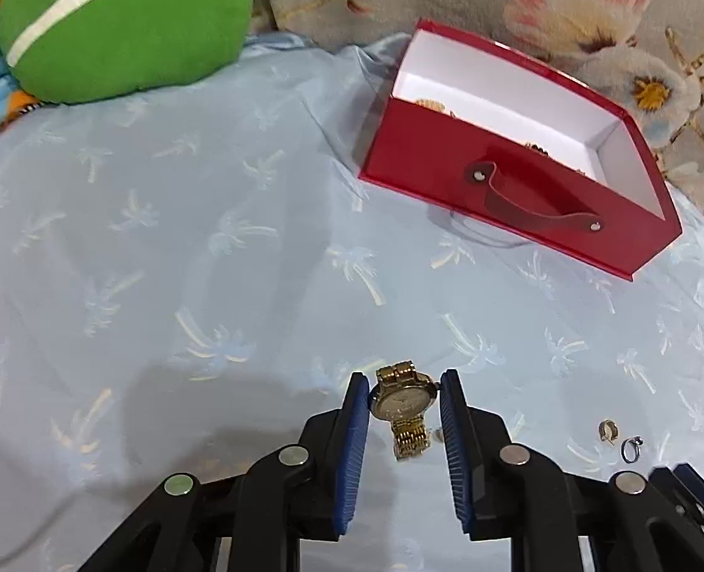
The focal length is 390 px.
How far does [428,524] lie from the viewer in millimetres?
172

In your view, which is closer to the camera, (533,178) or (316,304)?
(316,304)

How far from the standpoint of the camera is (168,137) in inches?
12.61

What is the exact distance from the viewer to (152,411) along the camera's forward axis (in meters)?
0.178

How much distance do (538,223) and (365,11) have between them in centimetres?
38.5

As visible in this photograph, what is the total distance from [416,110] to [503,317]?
0.579 ft

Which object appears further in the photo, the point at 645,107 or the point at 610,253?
the point at 645,107

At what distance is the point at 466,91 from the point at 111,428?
546mm

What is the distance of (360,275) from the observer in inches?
10.70

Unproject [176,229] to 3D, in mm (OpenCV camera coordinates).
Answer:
(-128, -40, 257)

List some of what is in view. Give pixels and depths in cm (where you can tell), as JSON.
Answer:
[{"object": "pale blue bedsheet", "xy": [152, 263], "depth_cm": 23.4}, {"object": "green cushion", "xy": [120, 6]}, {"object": "gold watch", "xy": [405, 406], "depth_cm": 11.9}, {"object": "open red box", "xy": [514, 202]}]

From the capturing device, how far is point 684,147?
443 mm

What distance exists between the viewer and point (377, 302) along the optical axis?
0.260 metres

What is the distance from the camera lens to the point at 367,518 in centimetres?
17.0

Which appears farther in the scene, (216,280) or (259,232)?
(259,232)

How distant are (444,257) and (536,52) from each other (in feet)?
1.254

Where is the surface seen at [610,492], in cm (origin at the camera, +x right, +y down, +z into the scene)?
(4.9, 4.1, 5.5)

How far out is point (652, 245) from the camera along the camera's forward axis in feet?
1.019
